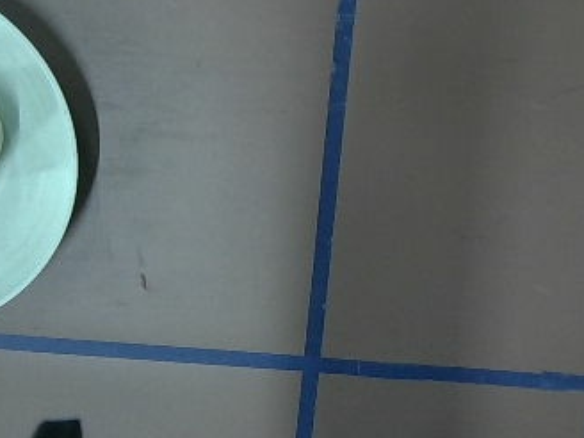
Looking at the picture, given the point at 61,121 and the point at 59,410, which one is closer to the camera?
the point at 61,121

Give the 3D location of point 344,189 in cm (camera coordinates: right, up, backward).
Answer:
(3.0, 1.7, -47.3)

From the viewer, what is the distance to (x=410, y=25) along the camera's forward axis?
17.58 inches

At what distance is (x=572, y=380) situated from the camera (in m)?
0.509

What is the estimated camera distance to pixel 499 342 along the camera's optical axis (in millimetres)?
501

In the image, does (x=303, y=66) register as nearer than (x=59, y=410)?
Yes

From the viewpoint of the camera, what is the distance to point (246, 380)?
0.506m

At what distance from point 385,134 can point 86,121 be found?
0.169 metres

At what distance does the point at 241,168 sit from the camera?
468mm

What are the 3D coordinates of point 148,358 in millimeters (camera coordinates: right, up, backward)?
(-86, -83, -501)

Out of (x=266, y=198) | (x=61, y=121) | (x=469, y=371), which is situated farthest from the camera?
(x=469, y=371)

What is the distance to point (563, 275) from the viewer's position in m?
0.489

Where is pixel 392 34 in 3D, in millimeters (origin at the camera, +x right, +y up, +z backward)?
(55, 101, -448)

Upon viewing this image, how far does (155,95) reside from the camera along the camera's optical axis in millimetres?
456

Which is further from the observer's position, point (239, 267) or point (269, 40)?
point (239, 267)

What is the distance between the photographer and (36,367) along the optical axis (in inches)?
19.73

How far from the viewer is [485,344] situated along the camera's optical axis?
0.501m

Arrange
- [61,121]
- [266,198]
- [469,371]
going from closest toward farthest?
[61,121] → [266,198] → [469,371]

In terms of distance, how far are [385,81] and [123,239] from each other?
0.176 metres

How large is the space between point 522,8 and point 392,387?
0.768 feet

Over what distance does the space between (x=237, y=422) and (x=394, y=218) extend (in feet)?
0.519

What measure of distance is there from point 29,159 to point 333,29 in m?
0.186

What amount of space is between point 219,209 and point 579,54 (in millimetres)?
219
